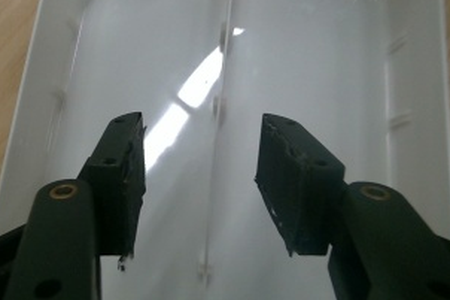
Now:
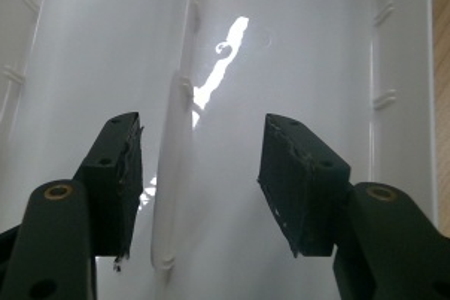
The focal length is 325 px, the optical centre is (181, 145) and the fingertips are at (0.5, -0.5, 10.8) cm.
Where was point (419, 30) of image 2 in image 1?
[431, 59]
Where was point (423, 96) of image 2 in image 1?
[437, 117]
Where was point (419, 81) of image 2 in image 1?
[433, 104]
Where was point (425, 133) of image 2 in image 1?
[440, 151]
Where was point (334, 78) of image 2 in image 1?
[353, 99]
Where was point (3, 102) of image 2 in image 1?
[48, 116]
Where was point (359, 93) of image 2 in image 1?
[377, 113]
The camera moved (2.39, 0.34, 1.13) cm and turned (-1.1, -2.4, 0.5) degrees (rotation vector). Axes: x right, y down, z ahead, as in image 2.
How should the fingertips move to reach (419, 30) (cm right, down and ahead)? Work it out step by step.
In image 1: (431, 59)
Lens distortion: small
With the camera's turn undone = (431, 59) rotated by (1.1, 2.4, -0.5) degrees = (454, 47)
Parallax in x = 454 - 419 = 35 px
Pixels from centre = 454 - 181 = 273 px
Depth = (focal length * move right - pixels from centre * move ahead) / parallax = (325 * 2.39 - 273 * 1.13) / 35 = (776.75 - 308.49) / 35 = 468.26 / 35 = 13.4 cm
Right of the camera = (x - centre x) * depth / focal length = (419 - 181) * 13.4 / 325 = 9.8 cm
Down from the camera = (y - centre y) * depth / focal length = (30 - 145) * 13.4 / 325 = -4.7 cm
From the fingertips = (right, down, depth) - fingertips = (9.8, -4.7, 13.4) - (0.5, -0.5, 10.8) = (9.3, -4.2, 2.6) cm
If I closed now, would that point be between the fingertips? no
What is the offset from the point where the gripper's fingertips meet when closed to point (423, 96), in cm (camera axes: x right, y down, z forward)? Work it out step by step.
In image 1: (437, 117)
Lens distortion: small
With the camera's turn undone = (437, 117) rotated by (1.1, 2.4, -0.5) degrees = (460, 107)
Parallax in x = 460 - 423 = 37 px
Pixels from centre = 460 - 181 = 279 px
Depth = (focal length * move right - pixels from centre * move ahead) / parallax = (325 * 2.39 - 279 * 1.13) / 37 = (776.75 - 315.27) / 37 = 461.48 / 37 = 12.5 cm
Right of the camera = (x - centre x) * depth / focal length = (423 - 181) * 12.5 / 325 = 9.3 cm
Down from the camera = (y - centre y) * depth / focal length = (96 - 145) * 12.5 / 325 = -1.9 cm
From the fingertips = (right, down, depth) - fingertips = (9.3, -1.9, 12.5) - (0.5, -0.5, 10.8) = (8.8, -1.4, 1.7) cm
If I closed now, would that point be between the fingertips? no
